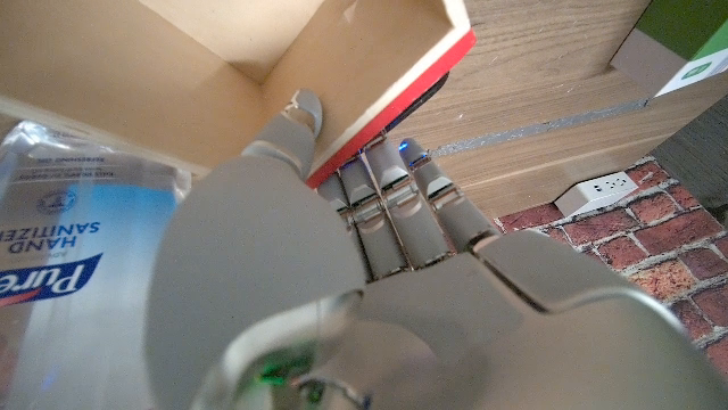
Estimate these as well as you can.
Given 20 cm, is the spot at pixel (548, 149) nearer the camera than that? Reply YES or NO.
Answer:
NO
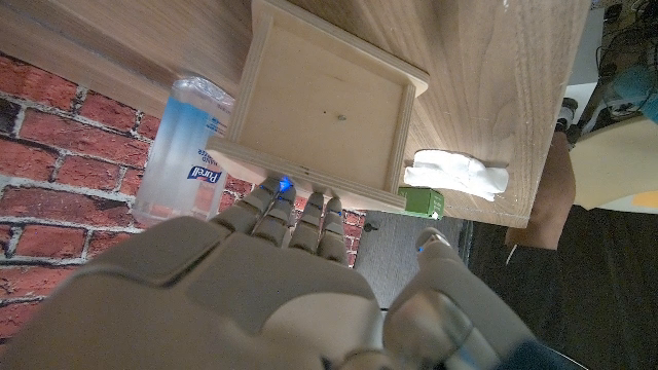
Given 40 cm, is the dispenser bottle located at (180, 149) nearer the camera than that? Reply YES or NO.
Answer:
YES
